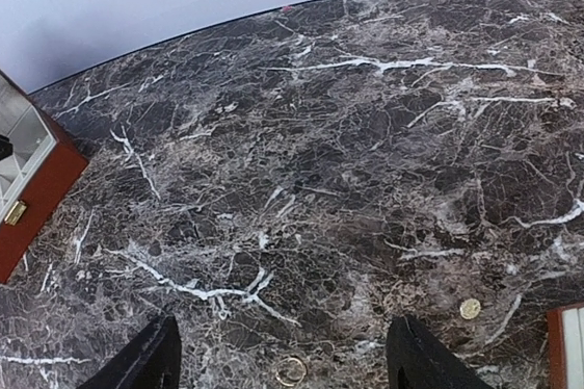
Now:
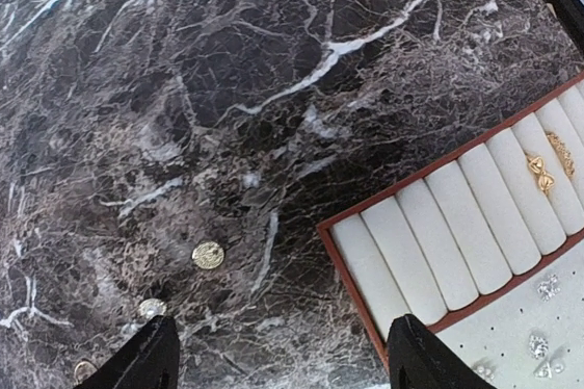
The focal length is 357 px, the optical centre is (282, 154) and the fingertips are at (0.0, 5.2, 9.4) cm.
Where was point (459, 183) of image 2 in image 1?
out of view
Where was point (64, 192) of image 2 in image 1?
[347, 220]
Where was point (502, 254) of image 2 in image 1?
out of view
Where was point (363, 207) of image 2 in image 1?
[580, 306]
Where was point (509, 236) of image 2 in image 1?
out of view
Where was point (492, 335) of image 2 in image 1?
out of view
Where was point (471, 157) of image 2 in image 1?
out of view
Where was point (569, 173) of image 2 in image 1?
out of view
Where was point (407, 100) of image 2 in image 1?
out of view
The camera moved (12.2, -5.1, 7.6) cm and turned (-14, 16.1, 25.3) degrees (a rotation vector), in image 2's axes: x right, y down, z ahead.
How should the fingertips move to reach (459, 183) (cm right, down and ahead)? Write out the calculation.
In image 1: out of view, so can't triangulate
Depth by eye ≈ 13.4 cm
Right of the camera ≈ 7.3 cm
Down from the camera ≈ 1.2 cm
Offset = (right, down, depth) - fingertips = (7.3, 1.2, 13.4) - (0.0, 5.2, 9.4) = (7.3, -4.0, 4.0) cm
Would closing now pinch that exact spot? no
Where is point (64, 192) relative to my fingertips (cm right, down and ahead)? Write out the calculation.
In image 1: (347, 220)
Lens distortion: too large to triangulate
Depth by eye ≈ 20.8 cm
Right of the camera ≈ -14.5 cm
Down from the camera ≈ 2.6 cm
Offset = (right, down, depth) - fingertips = (-14.5, 2.6, 20.8) - (0.0, 5.2, 9.4) = (-14.5, -2.6, 11.4) cm
Would closing now pinch that exact spot? no
